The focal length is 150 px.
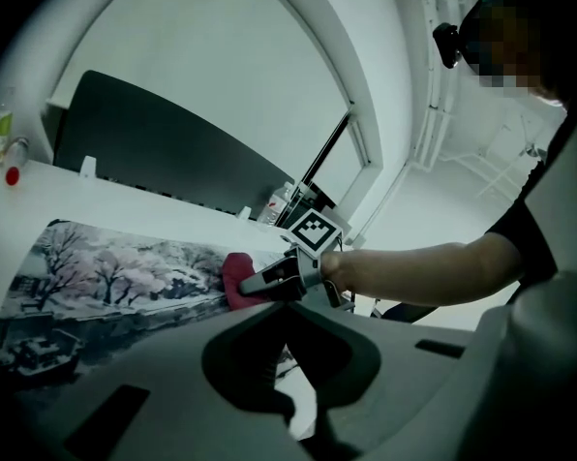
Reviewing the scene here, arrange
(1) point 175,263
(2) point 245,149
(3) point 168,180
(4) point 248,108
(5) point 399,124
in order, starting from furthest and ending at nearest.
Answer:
(5) point 399,124, (4) point 248,108, (2) point 245,149, (3) point 168,180, (1) point 175,263

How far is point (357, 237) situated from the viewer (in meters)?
1.943

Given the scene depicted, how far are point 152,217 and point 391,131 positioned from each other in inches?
73.01

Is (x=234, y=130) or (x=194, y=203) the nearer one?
(x=194, y=203)

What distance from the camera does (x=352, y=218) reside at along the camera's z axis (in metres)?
1.651

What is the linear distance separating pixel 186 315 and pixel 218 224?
0.317m

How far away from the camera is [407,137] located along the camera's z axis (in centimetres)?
153.7

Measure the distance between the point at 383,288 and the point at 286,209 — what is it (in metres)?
0.970

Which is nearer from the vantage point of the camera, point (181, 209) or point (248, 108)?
point (181, 209)

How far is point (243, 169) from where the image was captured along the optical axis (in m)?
0.464

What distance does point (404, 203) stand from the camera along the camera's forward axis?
2.211m

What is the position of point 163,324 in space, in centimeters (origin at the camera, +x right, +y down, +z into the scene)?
(-15.3, 11.5, 12.6)

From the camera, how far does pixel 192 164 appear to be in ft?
1.150

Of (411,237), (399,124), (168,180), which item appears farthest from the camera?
(411,237)

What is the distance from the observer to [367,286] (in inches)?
7.64

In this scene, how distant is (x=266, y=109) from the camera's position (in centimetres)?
54.8

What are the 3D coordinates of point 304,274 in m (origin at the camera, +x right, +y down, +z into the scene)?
(0.022, 0.061, 0.196)

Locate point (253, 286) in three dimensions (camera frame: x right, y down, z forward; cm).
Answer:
(-5.6, 8.9, 22.0)

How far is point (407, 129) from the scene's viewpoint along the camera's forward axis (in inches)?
54.58

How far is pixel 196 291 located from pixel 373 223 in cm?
274.9

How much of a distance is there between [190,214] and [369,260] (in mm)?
454

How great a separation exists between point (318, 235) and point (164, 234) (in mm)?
303
